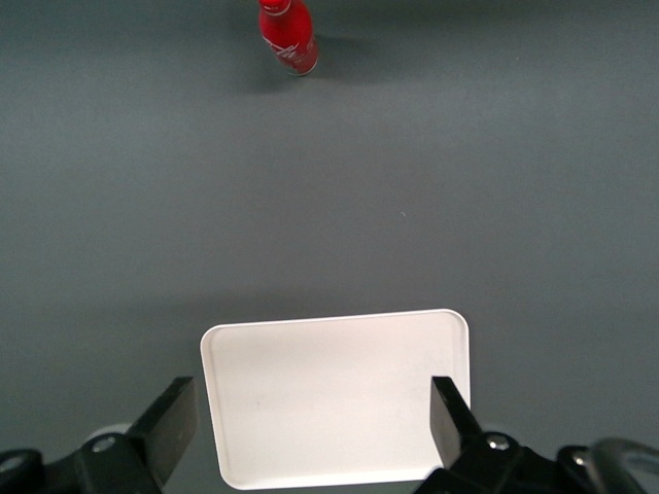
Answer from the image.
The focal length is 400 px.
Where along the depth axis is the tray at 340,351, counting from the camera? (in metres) 0.567m from the camera.
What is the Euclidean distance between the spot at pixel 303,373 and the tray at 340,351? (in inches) Close to 2.5in.
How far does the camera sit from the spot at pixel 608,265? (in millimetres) Depth: 549mm.
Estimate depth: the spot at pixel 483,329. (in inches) The depth is 22.3in.
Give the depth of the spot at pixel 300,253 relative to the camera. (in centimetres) Its depth is about 54.8cm.
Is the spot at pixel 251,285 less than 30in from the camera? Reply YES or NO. YES
